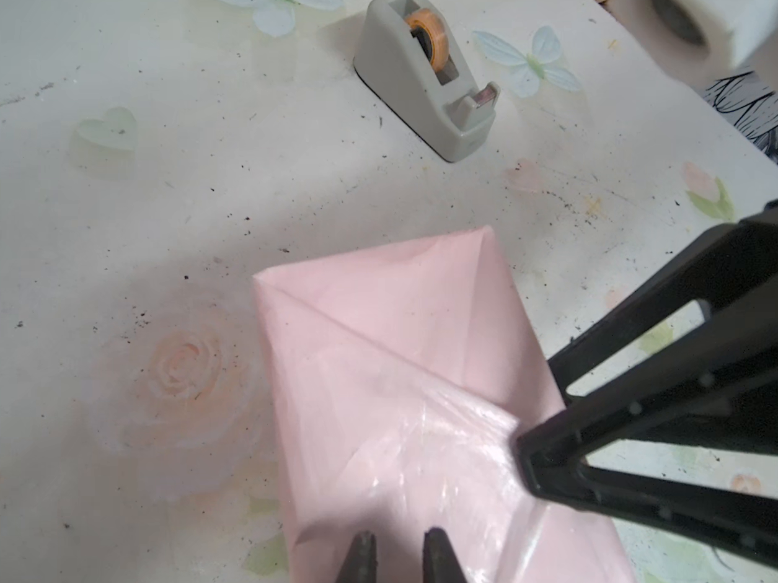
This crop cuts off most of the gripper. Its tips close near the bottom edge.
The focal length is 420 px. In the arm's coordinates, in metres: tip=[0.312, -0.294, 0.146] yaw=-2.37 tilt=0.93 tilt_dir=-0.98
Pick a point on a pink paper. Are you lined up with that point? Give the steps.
Pink paper: pixel (411, 377)
Where the gripper would land if lowered straight down: (399, 560)
Error right in the picture ~ 0.003 m
Error up in the picture ~ 0.040 m
Picture right, in the arm's axes = (cos(yaw), sin(yaw)) = (cos(-2.37), sin(-2.37)) = (-0.717, -0.697)
Picture up, in the arm's axes = (-sin(yaw), cos(yaw)) = (0.697, -0.717)
Move = error right * picture right + error up * picture up = 0.003 * (-0.717, -0.697) + 0.040 * (0.697, -0.717) = (0.026, -0.031) m
New position = tip + move = (0.312, -0.294) + (0.026, -0.031) = (0.338, -0.325) m
Length of the move = sqrt(0.026**2 + (-0.031)**2) = 0.040 m
Lined up (within 0.02 m)? 0.040 >= 0.02, so no
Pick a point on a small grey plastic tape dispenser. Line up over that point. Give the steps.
Small grey plastic tape dispenser: pixel (411, 67)
Where the gripper would land if lowered straight down: (399, 560)
Error right in the picture ~ 0.032 m
Error up in the picture ~ 0.291 m
Picture right, in the arm's axes = (cos(yaw), sin(yaw)) = (cos(-2.37), sin(-2.37)) = (-0.717, -0.697)
Picture up, in the arm's axes = (-sin(yaw), cos(yaw)) = (0.697, -0.717)
Move = error right * picture right + error up * picture up = 0.032 * (-0.717, -0.697) + 0.291 * (0.697, -0.717) = (0.180, -0.231) m
New position = tip + move = (0.312, -0.294) + (0.180, -0.231) = (0.492, -0.525) m
Length of the move = sqrt(0.180**2 + (-0.231)**2) = 0.293 m
Lined up already (within 0.02 m)? 0.293 >= 0.02, so no
